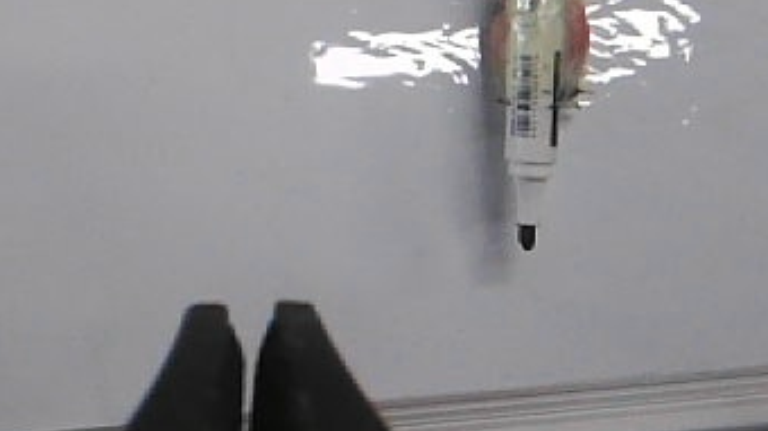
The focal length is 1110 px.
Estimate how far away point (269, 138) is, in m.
0.34
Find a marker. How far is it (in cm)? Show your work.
Pixel: (543, 28)
Edge pixels: (502, 13), (583, 13)
Span in pixels = 583 - 502 = 81 px
Real span ≈ 2.5 cm
Depth = focal length × real span / span in pixels = 1110 × 2.5 / 81 = 34.3 cm
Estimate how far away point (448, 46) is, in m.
0.34
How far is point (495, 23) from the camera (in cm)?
33.3
